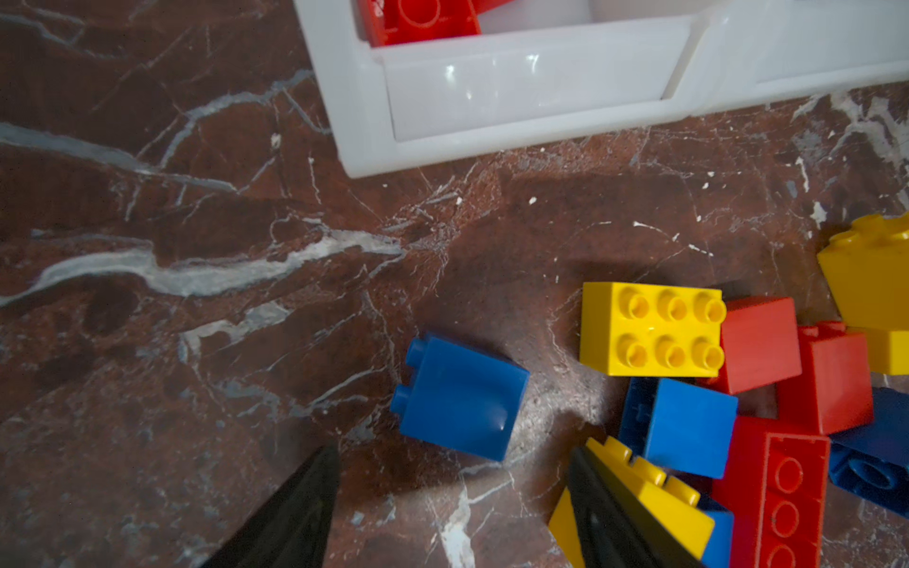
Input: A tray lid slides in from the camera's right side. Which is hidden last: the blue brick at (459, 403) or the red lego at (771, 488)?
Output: the blue brick
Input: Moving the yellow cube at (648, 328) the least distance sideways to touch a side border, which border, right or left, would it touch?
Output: right
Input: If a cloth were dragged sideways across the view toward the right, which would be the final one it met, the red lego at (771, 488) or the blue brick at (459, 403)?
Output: the red lego
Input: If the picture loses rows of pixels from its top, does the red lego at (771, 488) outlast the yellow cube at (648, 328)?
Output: yes
